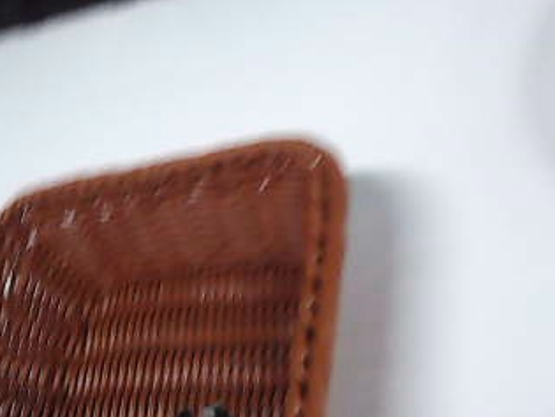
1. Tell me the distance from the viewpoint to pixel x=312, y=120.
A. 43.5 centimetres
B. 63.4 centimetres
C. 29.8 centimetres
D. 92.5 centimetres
A. 43.5 centimetres
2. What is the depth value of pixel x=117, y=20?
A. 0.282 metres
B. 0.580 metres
B. 0.580 metres
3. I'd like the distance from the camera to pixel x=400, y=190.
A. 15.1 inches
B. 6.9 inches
A. 15.1 inches
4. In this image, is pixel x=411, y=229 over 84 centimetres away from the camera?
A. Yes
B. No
B. No
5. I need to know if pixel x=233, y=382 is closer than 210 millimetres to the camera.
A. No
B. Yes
A. No
